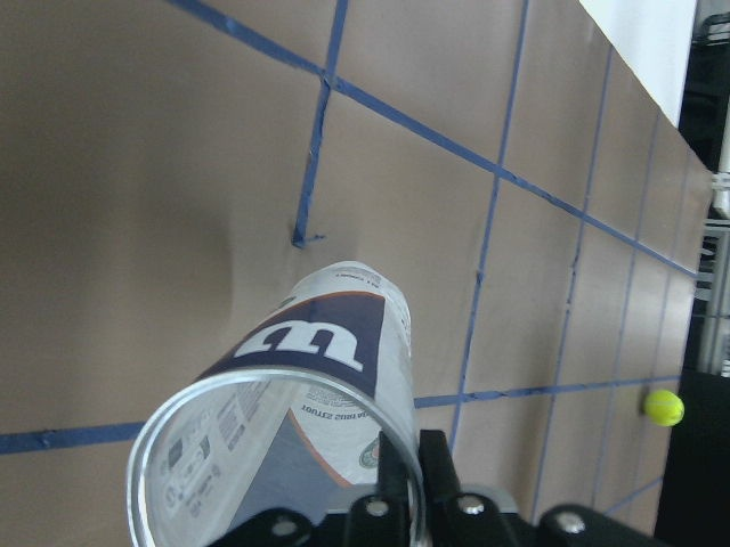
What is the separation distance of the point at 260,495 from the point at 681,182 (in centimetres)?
110.2

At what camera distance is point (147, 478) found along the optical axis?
0.505 feet

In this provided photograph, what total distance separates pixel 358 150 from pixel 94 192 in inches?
7.52

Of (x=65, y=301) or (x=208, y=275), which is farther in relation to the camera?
(x=208, y=275)

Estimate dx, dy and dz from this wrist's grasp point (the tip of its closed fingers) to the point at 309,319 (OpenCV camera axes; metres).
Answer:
(-0.031, -0.043, 0.011)

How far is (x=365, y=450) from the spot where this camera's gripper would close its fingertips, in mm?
48

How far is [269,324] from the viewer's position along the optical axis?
6.82 inches

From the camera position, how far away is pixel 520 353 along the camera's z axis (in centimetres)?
63.3

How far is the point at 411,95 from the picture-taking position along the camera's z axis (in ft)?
1.412

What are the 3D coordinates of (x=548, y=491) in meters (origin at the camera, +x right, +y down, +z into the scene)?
(0.255, 0.314, 0.755)

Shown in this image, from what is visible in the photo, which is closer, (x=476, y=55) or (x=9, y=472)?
(x=9, y=472)

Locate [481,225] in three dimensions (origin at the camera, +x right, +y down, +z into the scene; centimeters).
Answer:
(11.3, -4.8, 53.4)

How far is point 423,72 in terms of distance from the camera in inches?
17.21

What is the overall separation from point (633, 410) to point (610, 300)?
313mm

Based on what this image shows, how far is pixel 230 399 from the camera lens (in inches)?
7.73

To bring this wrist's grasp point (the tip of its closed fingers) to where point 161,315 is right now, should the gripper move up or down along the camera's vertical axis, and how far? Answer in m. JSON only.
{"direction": "up", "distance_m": 0.034}

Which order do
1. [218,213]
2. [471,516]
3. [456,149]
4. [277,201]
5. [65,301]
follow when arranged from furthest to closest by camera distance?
[456,149]
[277,201]
[218,213]
[65,301]
[471,516]

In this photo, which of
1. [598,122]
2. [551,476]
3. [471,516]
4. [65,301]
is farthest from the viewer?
[551,476]

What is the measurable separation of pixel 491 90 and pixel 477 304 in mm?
214

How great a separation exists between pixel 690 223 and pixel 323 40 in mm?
1061

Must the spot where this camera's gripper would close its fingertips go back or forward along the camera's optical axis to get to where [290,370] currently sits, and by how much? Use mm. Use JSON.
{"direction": "back", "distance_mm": 24}

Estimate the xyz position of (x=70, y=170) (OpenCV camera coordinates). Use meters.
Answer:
(-0.147, -0.050, 0.258)

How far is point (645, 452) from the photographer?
3.672 feet

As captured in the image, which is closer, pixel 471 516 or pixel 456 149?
pixel 471 516

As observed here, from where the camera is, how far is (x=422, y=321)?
0.483 m

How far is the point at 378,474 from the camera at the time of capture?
0.133 m

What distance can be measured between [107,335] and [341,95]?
22.1 cm
